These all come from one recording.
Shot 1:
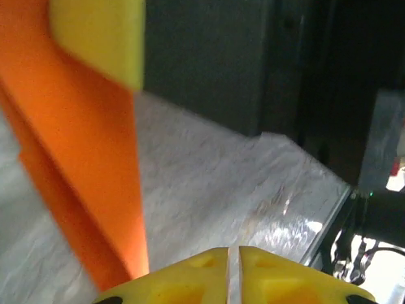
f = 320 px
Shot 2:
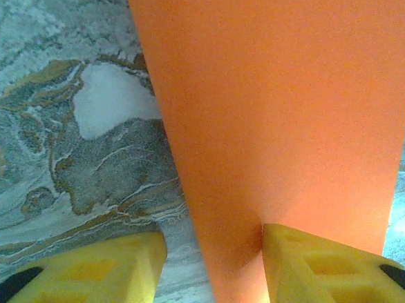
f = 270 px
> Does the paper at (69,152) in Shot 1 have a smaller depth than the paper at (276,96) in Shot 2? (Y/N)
N.
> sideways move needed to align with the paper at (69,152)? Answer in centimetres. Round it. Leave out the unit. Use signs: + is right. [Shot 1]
-6
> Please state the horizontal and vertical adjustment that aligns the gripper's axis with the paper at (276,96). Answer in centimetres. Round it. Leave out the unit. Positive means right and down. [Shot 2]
(2, -5)
